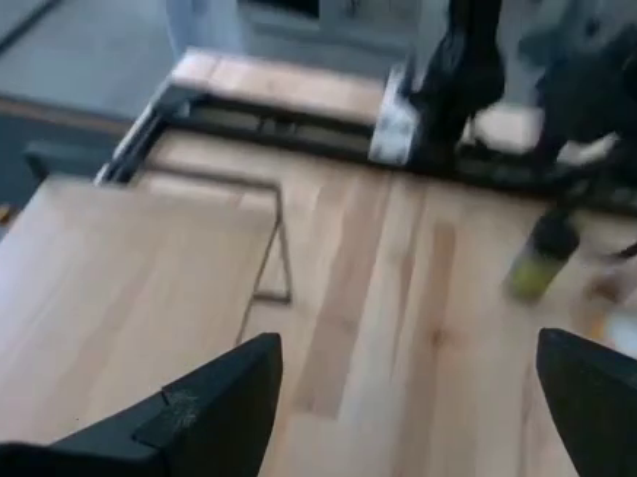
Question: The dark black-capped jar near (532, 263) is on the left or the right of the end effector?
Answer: Right!

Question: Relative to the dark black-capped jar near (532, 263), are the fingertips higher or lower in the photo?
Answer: In the photo, the fingertips appear lower than the dark black-capped jar near (532, 263).

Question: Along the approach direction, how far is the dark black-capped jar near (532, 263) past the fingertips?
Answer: It's 352 mm.

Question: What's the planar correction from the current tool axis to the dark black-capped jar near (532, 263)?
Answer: Go 160 mm to the right and 103 mm down.

